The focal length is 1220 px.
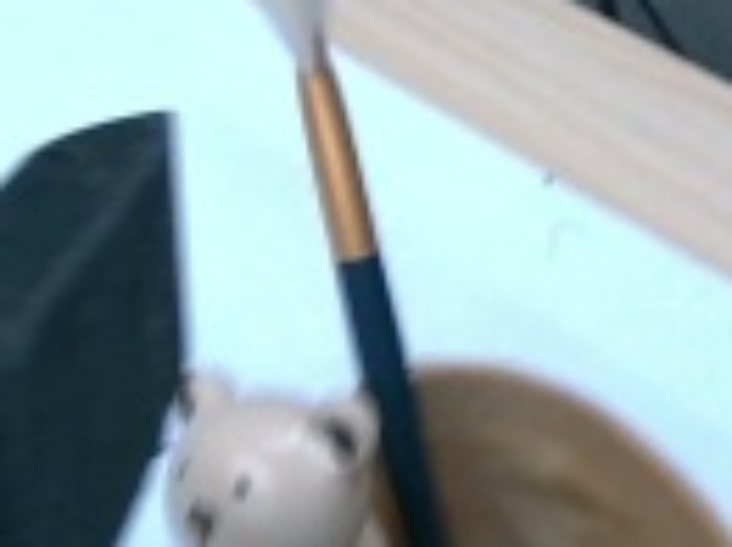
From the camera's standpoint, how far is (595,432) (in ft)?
0.640

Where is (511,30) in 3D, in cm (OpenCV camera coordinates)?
(5.1, -8.6, 41.9)

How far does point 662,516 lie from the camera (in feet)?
0.630

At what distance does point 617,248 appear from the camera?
326 millimetres

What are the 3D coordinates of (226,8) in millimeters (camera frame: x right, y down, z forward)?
(-44, -86, 389)

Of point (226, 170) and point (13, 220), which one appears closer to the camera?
point (13, 220)

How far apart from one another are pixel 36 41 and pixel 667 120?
20.1cm

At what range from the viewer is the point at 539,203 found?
33.5 centimetres

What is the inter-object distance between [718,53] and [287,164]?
3.953 feet

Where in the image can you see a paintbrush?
(360, 293)

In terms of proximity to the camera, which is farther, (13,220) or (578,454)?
(578,454)

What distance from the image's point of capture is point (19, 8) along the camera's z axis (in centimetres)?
38.4

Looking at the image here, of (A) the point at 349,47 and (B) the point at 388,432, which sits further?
(A) the point at 349,47

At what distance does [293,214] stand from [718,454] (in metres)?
0.125

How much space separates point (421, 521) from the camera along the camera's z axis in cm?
17.8

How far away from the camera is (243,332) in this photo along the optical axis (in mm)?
303

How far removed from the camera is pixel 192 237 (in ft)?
1.059

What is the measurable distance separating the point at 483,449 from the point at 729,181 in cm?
20.0
